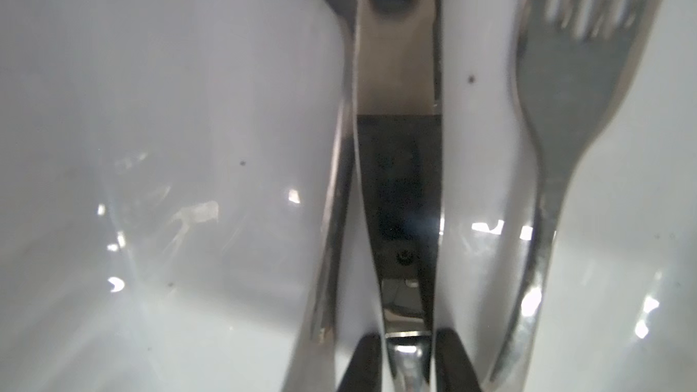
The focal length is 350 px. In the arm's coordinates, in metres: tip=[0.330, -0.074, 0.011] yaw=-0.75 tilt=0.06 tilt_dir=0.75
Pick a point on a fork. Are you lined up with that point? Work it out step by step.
Fork: at (582, 93)
Spot straight below the gripper: (398, 356)
Gap right in the image ≈ 0.036 m
Gap up in the image ≈ 0.067 m
Image right, in the arm's axes = (cos(yaw), sin(yaw)) = (cos(-0.75), sin(-0.75)) = (0.732, -0.682)
Image up, in the arm's axes = (-sin(yaw), cos(yaw)) = (0.682, 0.732)
Move = gap right · image right + gap up · image up = 0.036 · (0.732, -0.682) + 0.067 · (0.682, 0.732) = (0.072, 0.024) m
New position = tip + move = (0.330, -0.074) + (0.072, 0.024) = (0.402, -0.050) m
Distance to move = √(0.072² + 0.024²) = 0.076 m
Lined up (within 0.02 m)? 0.076 ≥ 0.02, so no
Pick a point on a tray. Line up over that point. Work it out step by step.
Tray: at (114, 66)
Spot straight below the gripper: (398, 356)
Gap right in the image ≈ -0.052 m
Gap up in the image ≈ 0.072 m
Image right, in the arm's axes = (cos(yaw), sin(yaw)) = (cos(-0.75), sin(-0.75)) = (0.732, -0.682)
Image up, in the arm's axes = (-sin(yaw), cos(yaw)) = (0.682, 0.732)
Move = gap right · image right + gap up · image up = -0.052 · (0.732, -0.682) + 0.072 · (0.682, 0.732) = (0.011, 0.088) m
New position = tip + move = (0.330, -0.074) + (0.011, 0.088) = (0.341, 0.014) m
Distance to move = √(0.011² + 0.088²) = 0.089 m
Already lined up (within 0.02 m)? 0.089 ≥ 0.02, so no
